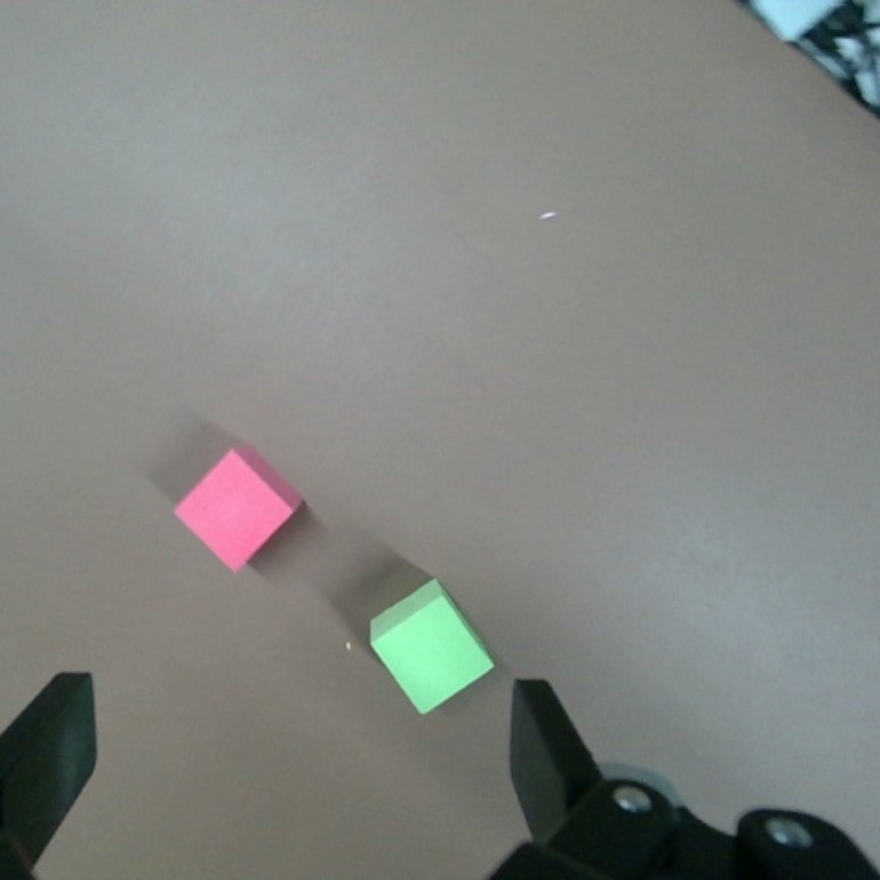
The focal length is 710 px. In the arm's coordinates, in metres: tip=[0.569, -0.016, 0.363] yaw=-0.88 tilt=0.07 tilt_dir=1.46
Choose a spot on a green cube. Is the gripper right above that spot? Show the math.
Green cube: at (422, 637)
Where the gripper would land: (361, 513)
Offset right in the picture ≈ 0.041 m
Offset up in the picture ≈ -0.076 m
Picture right, in the arm's axes = (cos(yaw), sin(yaw)) = (cos(-0.88), sin(-0.88)) = (0.637, -0.771)
Picture up, in the arm's axes = (-sin(yaw), cos(yaw)) = (0.771, 0.637)
Move = offset right · picture right + offset up · picture up = 0.041 · (0.637, -0.771) + (-0.076) · (0.771, 0.637) = (-0.032, -0.080) m
New position = tip + move = (0.569, -0.016) + (-0.032, -0.080) = (0.537, -0.096) m
Length of the move = √((-0.032)² + (-0.080)²) = 0.086 m
Lined up (within 0.02 m)? 0.086 ≥ 0.02, so no
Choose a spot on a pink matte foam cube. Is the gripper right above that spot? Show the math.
Pink matte foam cube: at (242, 499)
Where the gripper would land: (361, 513)
Offset right in the picture ≈ -0.077 m
Offset up in the picture ≈ 0.018 m
Picture right, in the arm's axes = (cos(yaw), sin(yaw)) = (cos(-0.88), sin(-0.88)) = (0.637, -0.771)
Picture up, in the arm's axes = (-sin(yaw), cos(yaw)) = (0.771, 0.637)
Move = offset right · picture right + offset up · picture up = -0.077 · (0.637, -0.771) + 0.018 · (0.771, 0.637) = (-0.035, 0.071) m
New position = tip + move = (0.569, -0.016) + (-0.035, 0.071) = (0.534, 0.055) m
Length of the move = √((-0.035)² + 0.071²) = 0.079 m
Lined up (within 0.02 m)? 0.079 ≥ 0.02, so no
